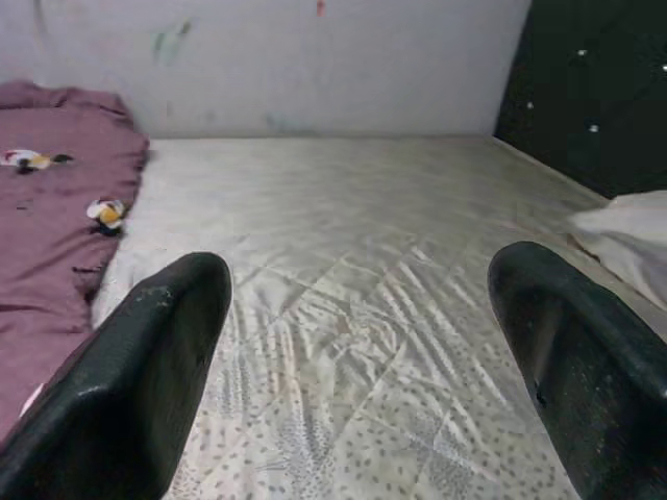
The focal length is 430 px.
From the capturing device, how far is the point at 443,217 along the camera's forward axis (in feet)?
3.267

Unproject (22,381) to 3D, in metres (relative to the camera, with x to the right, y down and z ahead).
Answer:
(-0.368, 0.157, 0.497)

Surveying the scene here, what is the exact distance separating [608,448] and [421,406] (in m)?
0.511

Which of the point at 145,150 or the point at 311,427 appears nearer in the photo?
the point at 311,427

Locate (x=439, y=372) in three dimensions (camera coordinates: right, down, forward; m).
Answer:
(0.144, 0.173, 0.592)

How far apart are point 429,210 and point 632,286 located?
1.429 feet

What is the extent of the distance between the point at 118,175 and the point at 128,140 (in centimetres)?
16.5

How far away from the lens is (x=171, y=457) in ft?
0.243

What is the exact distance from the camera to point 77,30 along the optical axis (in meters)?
1.094

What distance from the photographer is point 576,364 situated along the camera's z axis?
71 mm

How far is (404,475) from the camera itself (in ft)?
1.521

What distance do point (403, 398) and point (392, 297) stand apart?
0.679 ft

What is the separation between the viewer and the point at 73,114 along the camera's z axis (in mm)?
1083

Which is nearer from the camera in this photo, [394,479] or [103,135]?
[394,479]

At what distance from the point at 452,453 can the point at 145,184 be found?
0.862 meters

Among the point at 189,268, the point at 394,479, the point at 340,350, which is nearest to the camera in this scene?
the point at 189,268

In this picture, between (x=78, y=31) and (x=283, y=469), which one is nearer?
(x=283, y=469)

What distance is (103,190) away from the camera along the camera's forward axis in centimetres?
88.9

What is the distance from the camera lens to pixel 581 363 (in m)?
0.069

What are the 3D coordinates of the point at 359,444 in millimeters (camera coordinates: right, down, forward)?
(27, 227, 491)

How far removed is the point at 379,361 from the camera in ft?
1.964

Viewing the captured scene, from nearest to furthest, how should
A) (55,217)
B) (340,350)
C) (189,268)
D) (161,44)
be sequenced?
1. (189,268)
2. (340,350)
3. (55,217)
4. (161,44)

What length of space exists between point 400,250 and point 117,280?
1.697ft
